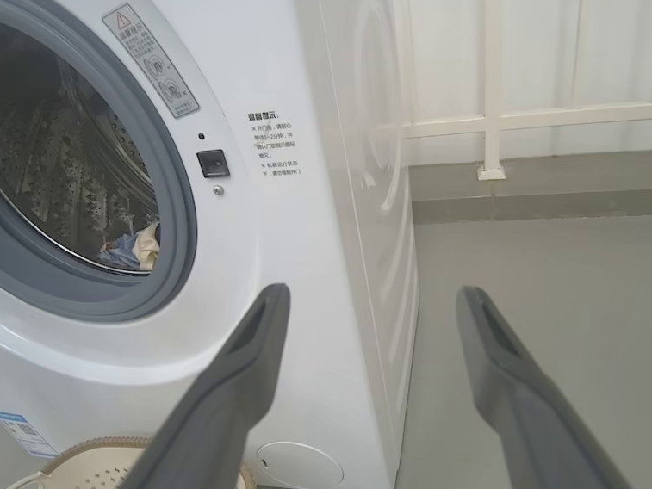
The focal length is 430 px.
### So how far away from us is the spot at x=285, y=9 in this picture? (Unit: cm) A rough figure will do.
26

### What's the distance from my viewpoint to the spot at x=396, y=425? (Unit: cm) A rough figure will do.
54

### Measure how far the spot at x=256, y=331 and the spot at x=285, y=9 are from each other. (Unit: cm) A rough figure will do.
23

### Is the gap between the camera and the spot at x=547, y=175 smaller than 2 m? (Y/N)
Y

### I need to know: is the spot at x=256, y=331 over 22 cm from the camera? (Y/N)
N

